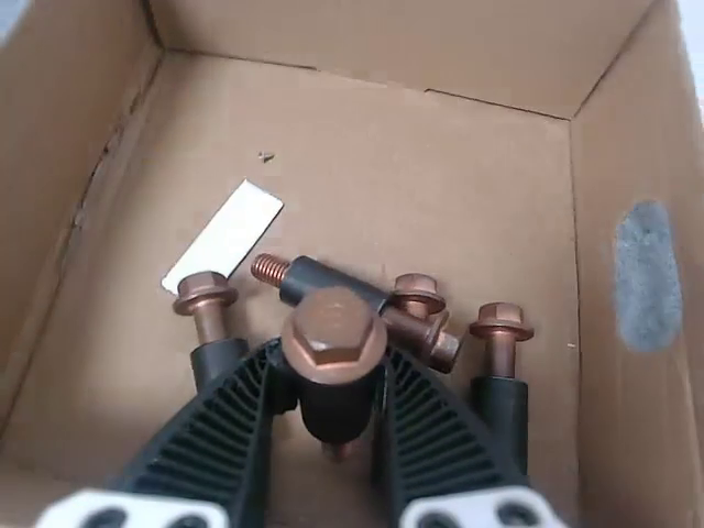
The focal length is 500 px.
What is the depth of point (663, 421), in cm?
14.3
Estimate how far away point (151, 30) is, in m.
0.190
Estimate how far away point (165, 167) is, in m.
0.193
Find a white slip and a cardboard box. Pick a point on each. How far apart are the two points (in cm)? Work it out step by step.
White slip: pixel (226, 241), depth ≈ 18.4 cm
Cardboard box: pixel (385, 45), depth ≈ 20.0 cm
Gap in the image plane ≈ 9.9 cm
Depth gap = 20.0 - 18.4 = 1.6 cm
Distance = √(gap in the image plane² + depth gap²) = √(9.9² + 1.6²) = 10.0 cm
